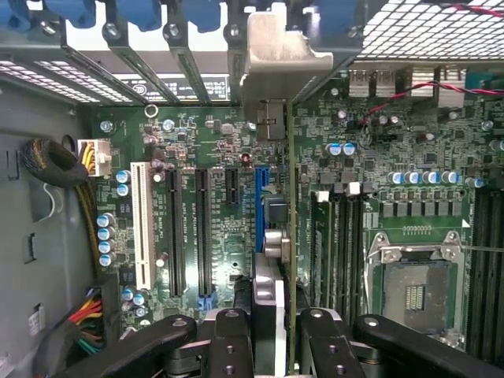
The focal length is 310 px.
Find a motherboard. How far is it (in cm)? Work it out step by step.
Location: (387, 180)
Edges: (97, 193), (473, 215)
Span in pixels = √((473 - 97)² + (215 - 193)²) = 377 px
Actual span ≈ 27.4 cm
Depth = focal length × actual span / span in pixels = 310 × 27.4 / 377 = 22.5 cm
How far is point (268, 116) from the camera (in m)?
0.124
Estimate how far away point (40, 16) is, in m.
0.099
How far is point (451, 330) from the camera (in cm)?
23.6
